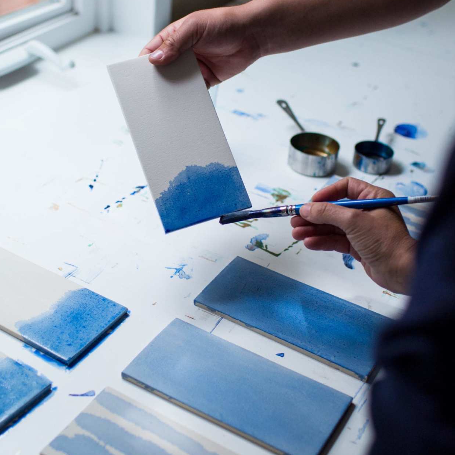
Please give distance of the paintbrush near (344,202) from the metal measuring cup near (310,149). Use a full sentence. In the real scene, the paintbrush near (344,202) and the metal measuring cup near (310,149) are separated by 217 mm, point to point.
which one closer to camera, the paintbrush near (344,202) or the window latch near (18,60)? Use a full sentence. The paintbrush near (344,202) and the window latch near (18,60) differ in depth, and the closer of them is the paintbrush.
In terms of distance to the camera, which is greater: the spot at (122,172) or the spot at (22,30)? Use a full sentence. Of the spot at (122,172) and the spot at (22,30), the one with the larger depth is the spot at (22,30).
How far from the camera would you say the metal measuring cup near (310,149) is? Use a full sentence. Seen from the camera, the metal measuring cup near (310,149) lies at a depth of 1108 mm.
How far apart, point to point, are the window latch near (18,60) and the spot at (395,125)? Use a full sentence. A string stretched from the window latch near (18,60) to the spot at (395,125) would measure 434 mm.
